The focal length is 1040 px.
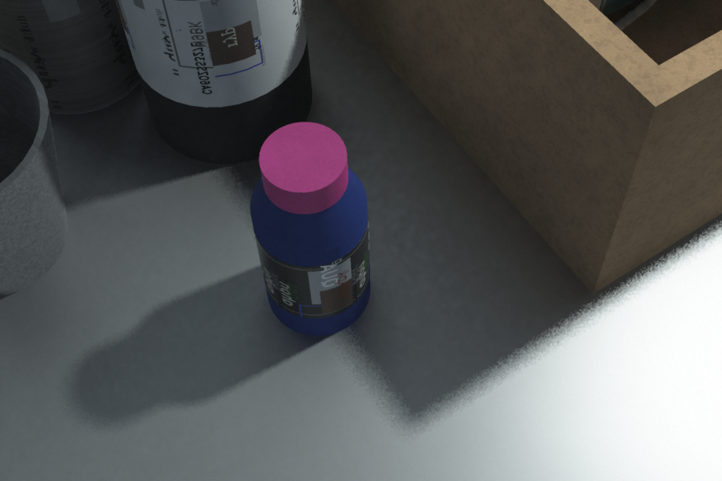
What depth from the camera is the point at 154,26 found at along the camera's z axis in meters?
0.400

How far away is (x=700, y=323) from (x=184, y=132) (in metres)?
0.231

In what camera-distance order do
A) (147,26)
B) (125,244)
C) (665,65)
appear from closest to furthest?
1. (665,65)
2. (147,26)
3. (125,244)

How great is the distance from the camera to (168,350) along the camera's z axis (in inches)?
16.53

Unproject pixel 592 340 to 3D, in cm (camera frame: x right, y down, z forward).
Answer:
(9.3, 4.0, 41.8)

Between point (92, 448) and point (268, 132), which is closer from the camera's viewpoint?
point (92, 448)

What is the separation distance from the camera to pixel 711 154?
38.7cm

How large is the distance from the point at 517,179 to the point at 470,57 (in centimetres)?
5.5

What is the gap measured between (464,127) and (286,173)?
0.131 meters

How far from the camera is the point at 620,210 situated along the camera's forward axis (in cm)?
37.7

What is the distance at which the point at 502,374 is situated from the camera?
411 millimetres

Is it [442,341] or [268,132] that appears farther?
[268,132]

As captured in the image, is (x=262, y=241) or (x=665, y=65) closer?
(x=665, y=65)

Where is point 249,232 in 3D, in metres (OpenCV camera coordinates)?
(-0.048, -0.003, 0.449)

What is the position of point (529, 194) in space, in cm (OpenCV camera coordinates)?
(7.0, -1.9, 43.5)

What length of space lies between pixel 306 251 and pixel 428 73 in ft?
0.436

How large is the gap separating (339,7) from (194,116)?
4.49 inches

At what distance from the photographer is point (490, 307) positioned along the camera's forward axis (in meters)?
0.427

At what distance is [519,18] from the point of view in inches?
14.66

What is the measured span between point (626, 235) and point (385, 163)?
0.385ft

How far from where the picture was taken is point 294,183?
1.146 feet

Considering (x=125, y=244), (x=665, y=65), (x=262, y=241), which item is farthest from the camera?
(x=125, y=244)

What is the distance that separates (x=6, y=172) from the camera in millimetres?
457
